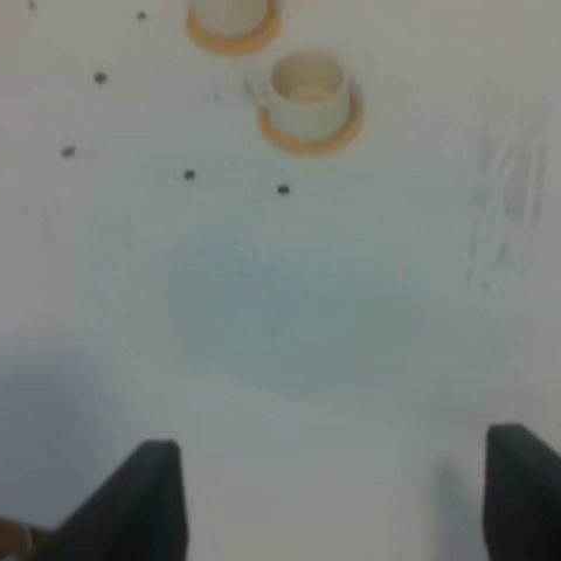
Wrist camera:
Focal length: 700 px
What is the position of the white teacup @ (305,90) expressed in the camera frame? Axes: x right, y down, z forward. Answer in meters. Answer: (0.006, -0.135, 0.491)
